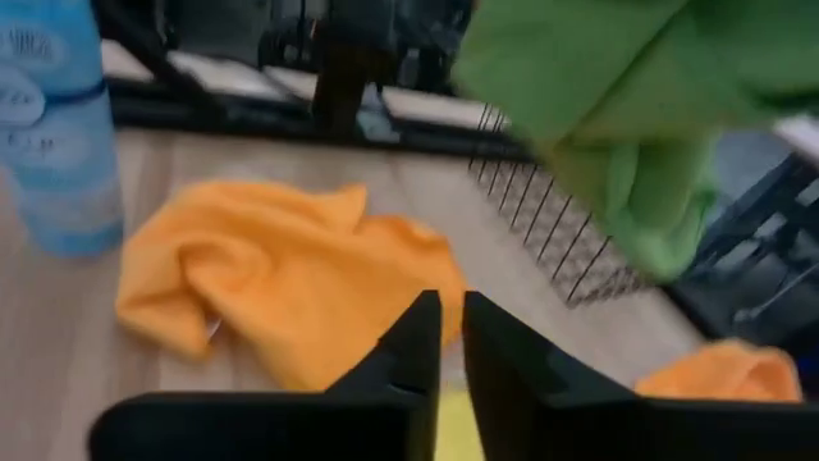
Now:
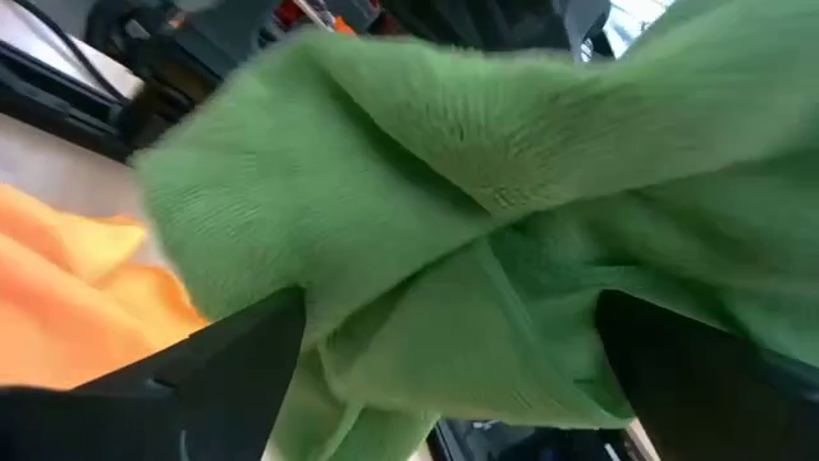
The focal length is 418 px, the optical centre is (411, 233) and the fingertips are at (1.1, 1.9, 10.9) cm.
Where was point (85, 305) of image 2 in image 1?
[352, 248]
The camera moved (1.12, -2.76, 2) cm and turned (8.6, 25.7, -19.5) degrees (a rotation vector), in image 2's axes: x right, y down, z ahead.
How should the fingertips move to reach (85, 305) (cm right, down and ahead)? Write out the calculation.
In image 1: (352, 248)
Lens distortion: small
Without the rotation = (352, 248) rotated by (-8.6, -25.7, 19.5) degrees = (119, 259)
Disparity in y = 259 - 305 = -46 px
Pixels from centre = 259 - 233 = 26 px
Depth = (focal length * move down - pixels from centre * move ahead) / disparity = (418 * (-2.76) - 26 * 2) / (-46) = (-1153.68 - 52) / (-46) = -1205.68 / (-46) = 26.2 cm
Right of the camera ≈ -20.8 cm
Down from the camera ≈ 4.6 cm
Offset = (right, down, depth) - fingertips = (-20.8, 4.6, 26.2) - (1.1, 1.9, 10.9) = (-21.9, 2.7, 15.3) cm
If I closed now, would that point be between the fingertips? no
